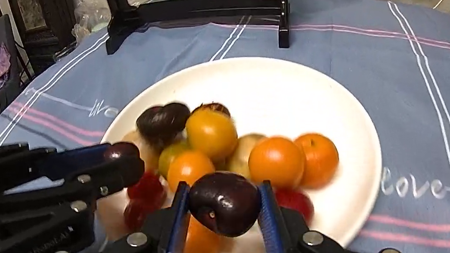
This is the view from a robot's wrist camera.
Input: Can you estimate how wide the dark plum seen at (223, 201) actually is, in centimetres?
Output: 3.0 centimetres
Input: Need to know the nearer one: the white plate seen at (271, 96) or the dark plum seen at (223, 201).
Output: the dark plum
